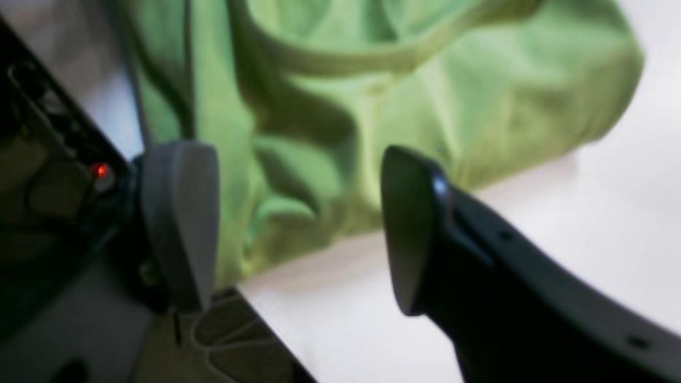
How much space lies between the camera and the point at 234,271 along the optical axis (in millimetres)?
165

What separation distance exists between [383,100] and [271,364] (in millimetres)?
855

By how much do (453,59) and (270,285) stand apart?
0.450 feet

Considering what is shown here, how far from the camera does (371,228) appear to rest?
0.607 ft

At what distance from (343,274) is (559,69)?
0.138m

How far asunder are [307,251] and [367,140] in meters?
0.056

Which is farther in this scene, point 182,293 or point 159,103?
point 159,103

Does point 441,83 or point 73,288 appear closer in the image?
point 73,288

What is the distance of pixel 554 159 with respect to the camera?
0.226 meters

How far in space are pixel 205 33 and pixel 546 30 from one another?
0.163 meters

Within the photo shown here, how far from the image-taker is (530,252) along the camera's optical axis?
0.073 m

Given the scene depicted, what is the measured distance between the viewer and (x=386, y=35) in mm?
193

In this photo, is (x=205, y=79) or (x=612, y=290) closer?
(x=205, y=79)

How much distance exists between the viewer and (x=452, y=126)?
189 mm

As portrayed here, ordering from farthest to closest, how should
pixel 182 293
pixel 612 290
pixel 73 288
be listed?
pixel 612 290 → pixel 182 293 → pixel 73 288

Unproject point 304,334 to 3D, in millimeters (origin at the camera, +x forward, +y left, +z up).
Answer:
(180, 17, -66)

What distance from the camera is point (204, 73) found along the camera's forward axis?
0.167m

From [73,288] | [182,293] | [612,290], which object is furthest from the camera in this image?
[612,290]

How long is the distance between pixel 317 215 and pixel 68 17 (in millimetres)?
143

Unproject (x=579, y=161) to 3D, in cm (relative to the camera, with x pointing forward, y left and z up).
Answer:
(23.2, -12.9, 1.6)

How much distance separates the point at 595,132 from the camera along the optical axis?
0.214 m

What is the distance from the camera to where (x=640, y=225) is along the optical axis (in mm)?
237

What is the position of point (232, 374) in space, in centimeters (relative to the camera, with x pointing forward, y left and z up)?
(87.1, 24.6, -41.6)
